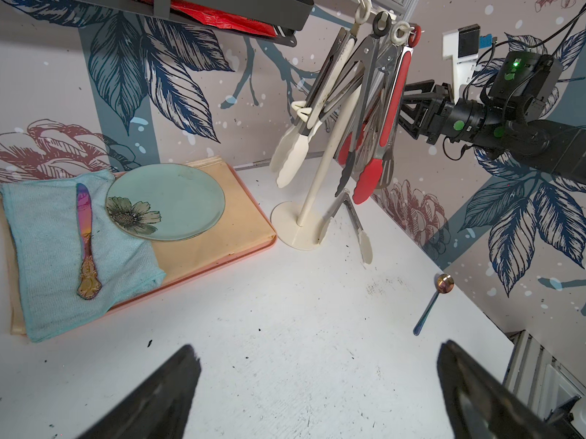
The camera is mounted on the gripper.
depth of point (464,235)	644 mm.
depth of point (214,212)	513 mm.
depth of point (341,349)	430 mm.
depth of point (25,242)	389 mm.
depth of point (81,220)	440 mm.
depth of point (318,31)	586 mm.
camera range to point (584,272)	475 mm.
